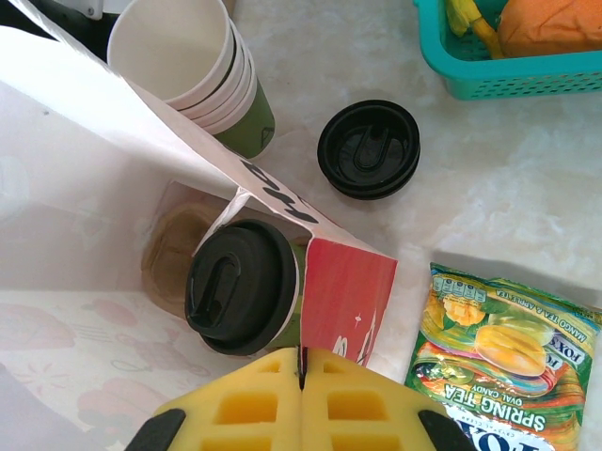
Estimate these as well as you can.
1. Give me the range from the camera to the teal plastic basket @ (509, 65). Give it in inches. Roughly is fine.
It's roughly 10 inches from the lens.
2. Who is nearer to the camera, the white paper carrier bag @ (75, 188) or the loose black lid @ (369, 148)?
The white paper carrier bag is the nearer one.
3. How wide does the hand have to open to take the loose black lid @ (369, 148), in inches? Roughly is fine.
Approximately 4 inches.
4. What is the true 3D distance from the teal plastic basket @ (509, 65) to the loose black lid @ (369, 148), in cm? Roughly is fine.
Looks like 13 centimeters.
